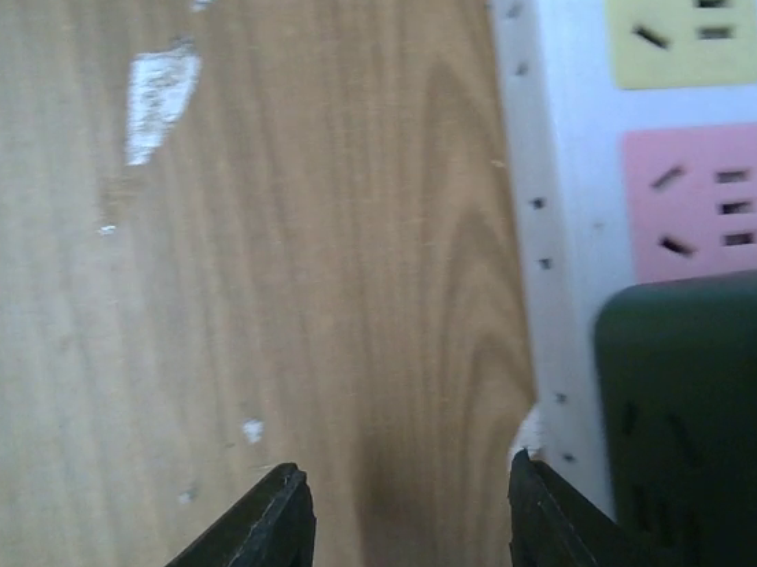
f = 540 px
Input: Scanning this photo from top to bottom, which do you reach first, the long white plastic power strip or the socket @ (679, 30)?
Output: The socket
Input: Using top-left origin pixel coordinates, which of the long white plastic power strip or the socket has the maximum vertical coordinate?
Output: The long white plastic power strip
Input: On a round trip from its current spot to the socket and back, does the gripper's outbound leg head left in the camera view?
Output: No
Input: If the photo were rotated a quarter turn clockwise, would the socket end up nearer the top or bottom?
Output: Bottom
